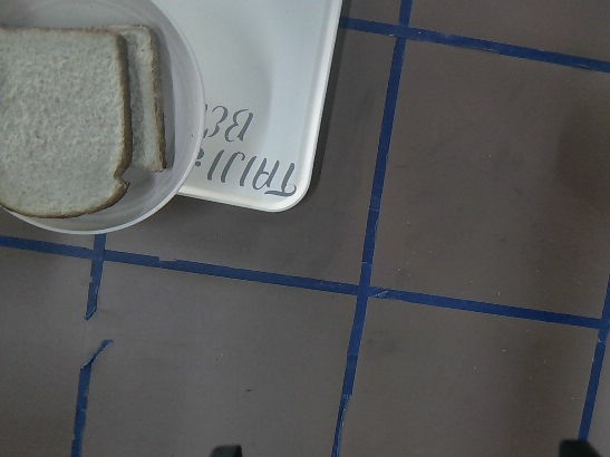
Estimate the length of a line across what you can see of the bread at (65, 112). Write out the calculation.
Physical size ≈ 13.0 cm
Edge pixels: (65, 29), (65, 216)
Apparent size = 216 - 29 = 187 px
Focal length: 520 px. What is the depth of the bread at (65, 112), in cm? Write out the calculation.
Distance = focal length × physical size / apparent size = 520 × 13.0 / 187 = 36.1 cm
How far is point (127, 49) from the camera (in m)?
0.37
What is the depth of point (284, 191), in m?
0.47
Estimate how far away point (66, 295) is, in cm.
46.7
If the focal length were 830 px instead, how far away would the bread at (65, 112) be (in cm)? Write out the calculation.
Distance = focal length × physical size / apparent size = 830 × 13.0 / 187 = 57.7 cm
